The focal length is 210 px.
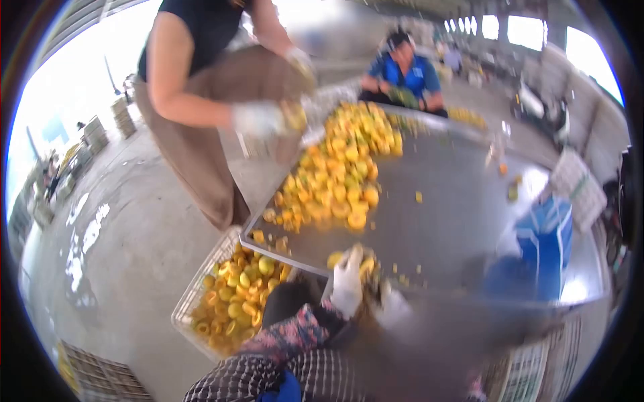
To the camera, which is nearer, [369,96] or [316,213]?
[316,213]

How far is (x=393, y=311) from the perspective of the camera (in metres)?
0.351

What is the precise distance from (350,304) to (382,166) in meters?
0.630

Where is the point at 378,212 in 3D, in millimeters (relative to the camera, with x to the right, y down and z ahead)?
(197, 51, 690)

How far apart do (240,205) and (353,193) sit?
0.606 metres

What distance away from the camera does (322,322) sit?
346 mm

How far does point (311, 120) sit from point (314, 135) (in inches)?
40.25

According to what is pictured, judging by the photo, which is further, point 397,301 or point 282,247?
point 282,247

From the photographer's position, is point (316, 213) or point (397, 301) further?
point (316, 213)

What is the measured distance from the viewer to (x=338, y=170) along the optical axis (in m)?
0.784

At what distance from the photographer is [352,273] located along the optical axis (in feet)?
1.216

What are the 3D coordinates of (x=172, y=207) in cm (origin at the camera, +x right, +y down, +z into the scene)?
(-112.7, 7.5, 126.4)

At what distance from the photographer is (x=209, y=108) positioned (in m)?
0.490

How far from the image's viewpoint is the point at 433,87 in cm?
117.7

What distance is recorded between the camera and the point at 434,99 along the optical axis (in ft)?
3.876

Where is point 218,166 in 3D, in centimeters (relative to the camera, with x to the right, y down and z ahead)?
(-38.7, -11.7, 70.5)

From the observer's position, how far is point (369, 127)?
3.074 feet

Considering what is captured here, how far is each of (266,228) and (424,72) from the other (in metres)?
1.456

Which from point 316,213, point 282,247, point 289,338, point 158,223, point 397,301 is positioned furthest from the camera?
point 158,223

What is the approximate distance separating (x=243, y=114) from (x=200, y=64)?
13.53 inches

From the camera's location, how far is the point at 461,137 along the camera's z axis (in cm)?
106.0

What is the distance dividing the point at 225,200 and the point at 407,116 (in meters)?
1.153

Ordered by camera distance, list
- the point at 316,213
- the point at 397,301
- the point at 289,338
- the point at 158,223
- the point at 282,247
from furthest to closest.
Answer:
1. the point at 158,223
2. the point at 316,213
3. the point at 282,247
4. the point at 397,301
5. the point at 289,338
